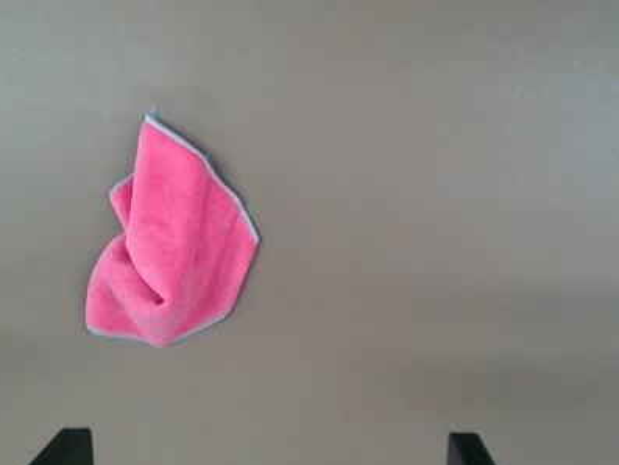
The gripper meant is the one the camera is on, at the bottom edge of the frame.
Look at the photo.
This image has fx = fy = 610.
Could you estimate how far the towel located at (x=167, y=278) is from the fingertips of the gripper? No need to be exact. Write numbers in words. -> Thirty-eight centimetres.
